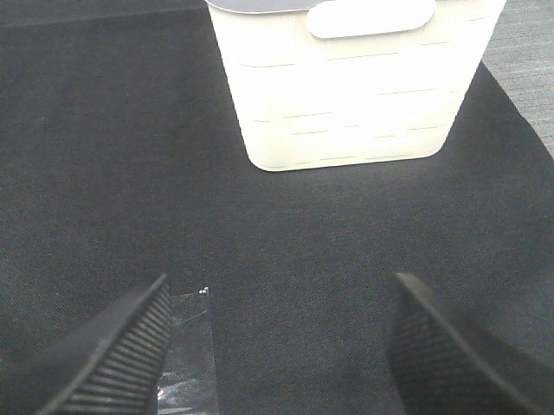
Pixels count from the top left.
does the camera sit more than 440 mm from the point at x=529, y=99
yes
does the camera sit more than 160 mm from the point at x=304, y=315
yes
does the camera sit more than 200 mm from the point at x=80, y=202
yes
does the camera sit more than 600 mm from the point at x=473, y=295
no
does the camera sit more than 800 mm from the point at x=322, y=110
no
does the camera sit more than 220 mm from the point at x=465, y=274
yes
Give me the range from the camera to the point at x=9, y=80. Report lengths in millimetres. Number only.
584
